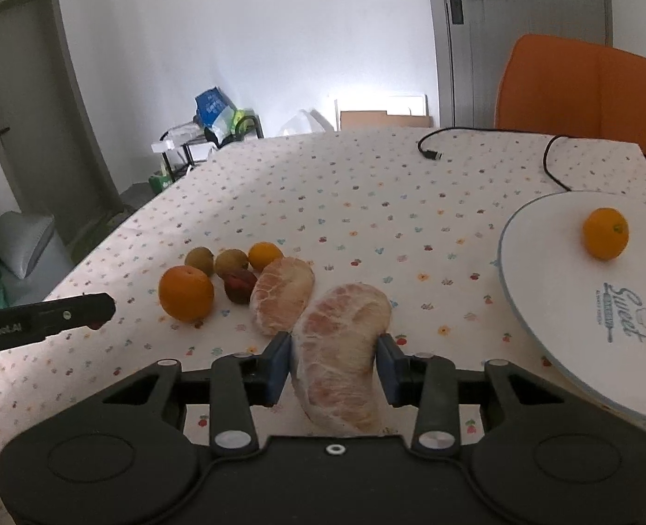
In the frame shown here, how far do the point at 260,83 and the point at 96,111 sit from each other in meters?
1.404

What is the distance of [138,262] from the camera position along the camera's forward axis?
0.319 metres

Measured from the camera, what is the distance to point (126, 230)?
38.5cm

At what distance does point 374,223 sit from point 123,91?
249.4 centimetres

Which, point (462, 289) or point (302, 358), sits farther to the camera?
point (462, 289)

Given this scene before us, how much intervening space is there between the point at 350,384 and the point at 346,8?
5.621ft

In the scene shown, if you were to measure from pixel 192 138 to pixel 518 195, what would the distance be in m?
1.938

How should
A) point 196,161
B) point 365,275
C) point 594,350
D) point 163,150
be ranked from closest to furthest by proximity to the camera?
point 594,350
point 365,275
point 163,150
point 196,161

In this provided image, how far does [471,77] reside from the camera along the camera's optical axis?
1.315m

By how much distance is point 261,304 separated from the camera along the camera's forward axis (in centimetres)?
21.5

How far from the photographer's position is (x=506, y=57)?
1190 millimetres

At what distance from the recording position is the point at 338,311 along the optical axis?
127 millimetres

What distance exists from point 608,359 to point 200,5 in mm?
2155

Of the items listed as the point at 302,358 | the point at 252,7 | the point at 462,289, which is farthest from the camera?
the point at 252,7

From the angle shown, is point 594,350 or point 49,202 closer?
point 594,350

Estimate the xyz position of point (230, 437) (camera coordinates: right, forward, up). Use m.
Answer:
(-0.018, 0.059, -0.033)

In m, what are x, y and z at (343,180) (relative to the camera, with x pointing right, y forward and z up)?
(0.022, 0.371, 0.089)

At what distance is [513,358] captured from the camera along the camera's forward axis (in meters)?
0.167

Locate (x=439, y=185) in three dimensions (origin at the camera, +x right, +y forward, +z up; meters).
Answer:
(0.116, 0.330, 0.077)

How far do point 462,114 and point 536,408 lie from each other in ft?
5.498

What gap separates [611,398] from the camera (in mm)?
99

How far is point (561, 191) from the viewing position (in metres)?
0.286

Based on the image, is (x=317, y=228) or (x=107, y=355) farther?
(x=317, y=228)
